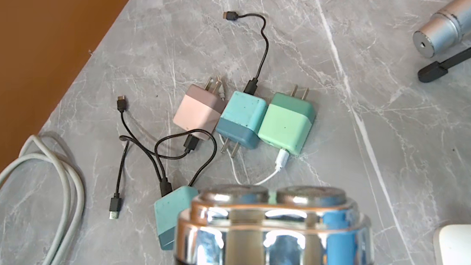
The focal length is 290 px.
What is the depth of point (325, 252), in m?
0.07
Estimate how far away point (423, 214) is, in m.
0.23
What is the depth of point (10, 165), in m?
0.41
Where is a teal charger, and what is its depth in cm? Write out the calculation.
Pixel: (242, 118)
Edges: (234, 141), (251, 95)
Size in the image = √((251 - 234)² + (141 - 95)²) = 49 px
Actual size ≈ 4.6 cm
Distance = focal length × actual size / size in the image = 290 × 4.6 / 49 = 27.2 cm
